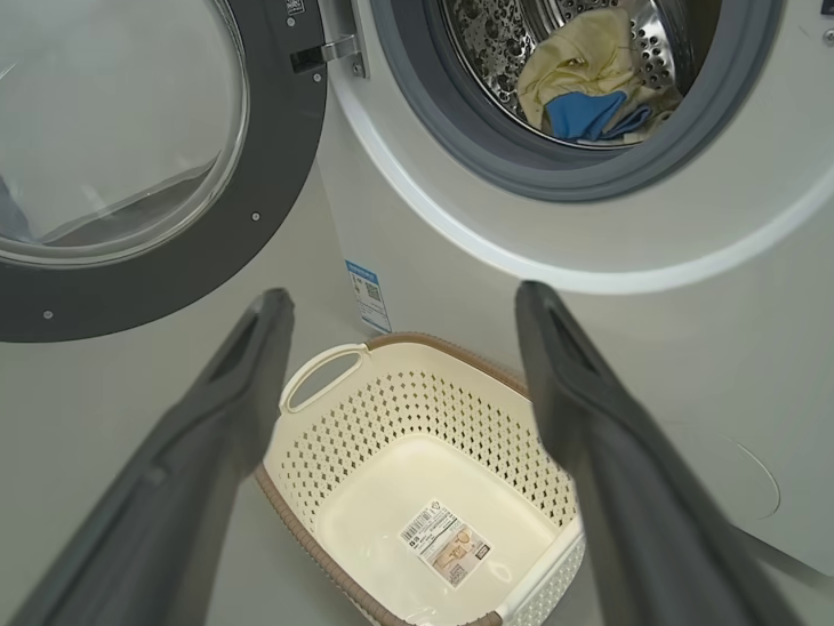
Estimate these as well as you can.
**is the sticker narrow enough for a gripper opening of 10 cm?
(A) Yes
(B) No**
A

**Assuming the washing machine @ (x=49, y=29) stays put, should the sticker be carried down or up in the picture to reach it?
(A) down
(B) up**
B

**To bring the washing machine @ (x=49, y=29) to the sticker, should the robot move it toward the left or the right side of the image?
(A) left
(B) right**
B

